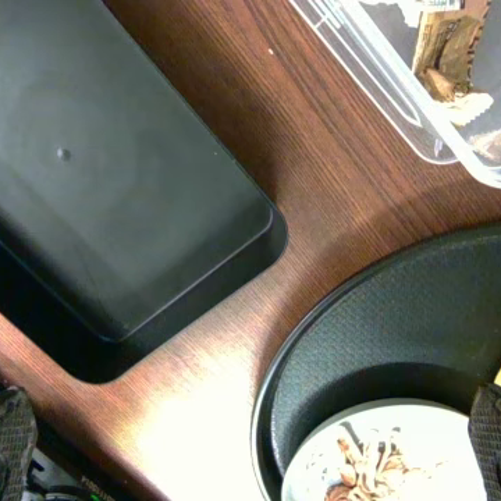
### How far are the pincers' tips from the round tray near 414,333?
about 10.4 in

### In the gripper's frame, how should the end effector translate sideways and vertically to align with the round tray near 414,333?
4.6 in right, 5.0 in down

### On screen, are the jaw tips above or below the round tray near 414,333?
below

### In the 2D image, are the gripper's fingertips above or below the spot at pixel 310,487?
above

